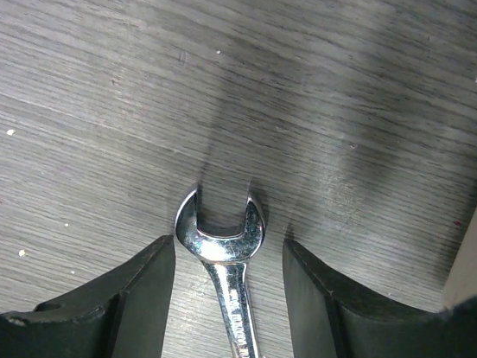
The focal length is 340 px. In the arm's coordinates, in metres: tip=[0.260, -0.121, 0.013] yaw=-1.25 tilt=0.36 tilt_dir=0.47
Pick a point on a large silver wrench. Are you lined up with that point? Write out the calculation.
Large silver wrench: at (224, 254)
Going straight down, the gripper lands at: (227, 245)
Gap right in the image ≈ -0.001 m
Gap up in the image ≈ -0.003 m
Image right, in the arm's axes = (cos(yaw), sin(yaw)) = (cos(-1.25), sin(-1.25)) = (0.315, -0.949)
Image up, in the arm's axes = (-sin(yaw), cos(yaw)) = (0.949, 0.315)
Move = gap right · image right + gap up · image up = -0.001 · (0.315, -0.949) + (-0.003) · (0.949, 0.315) = (-0.003, 0.000) m
Target = tip + move = (0.260, -0.121) + (-0.003, 0.000) = (0.257, -0.121) m
Length of the move = √((-0.003)² + 0.000²) = 0.003 m
Lined up (within 0.02 m)? 0.003 < 0.02, so yes
